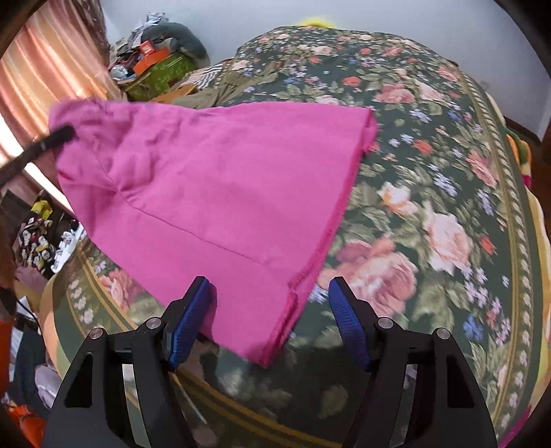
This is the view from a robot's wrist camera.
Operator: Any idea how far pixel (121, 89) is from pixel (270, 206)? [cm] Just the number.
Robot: 186.2
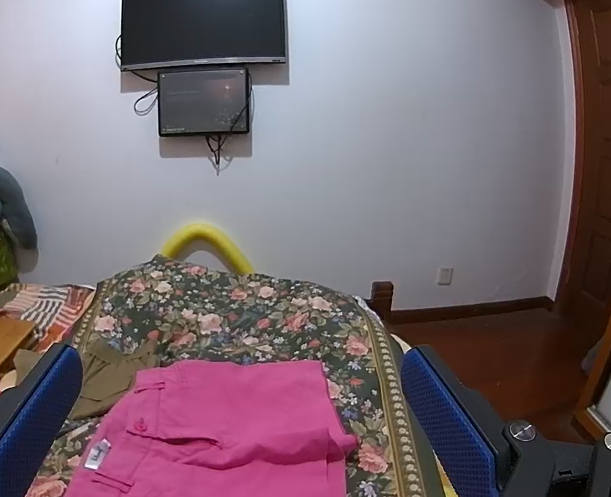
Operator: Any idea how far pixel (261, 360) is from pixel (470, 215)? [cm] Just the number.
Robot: 161.3
